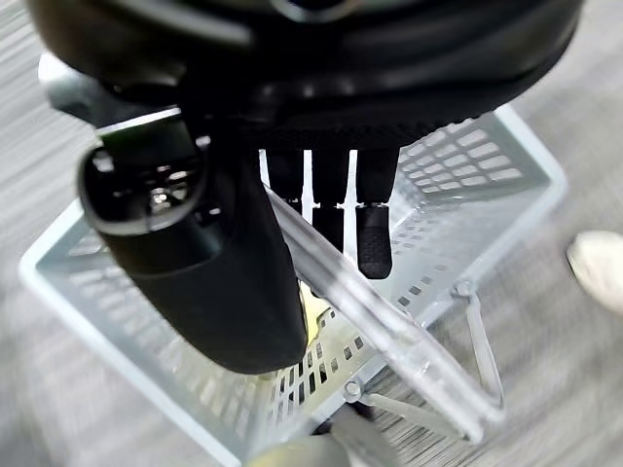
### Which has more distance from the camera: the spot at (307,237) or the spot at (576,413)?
Probably the spot at (576,413).

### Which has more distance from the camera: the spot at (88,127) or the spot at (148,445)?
Probably the spot at (88,127).

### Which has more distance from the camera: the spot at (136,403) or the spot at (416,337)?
Probably the spot at (136,403).

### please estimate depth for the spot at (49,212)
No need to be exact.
The camera is 720 millimeters from the spot at (49,212).

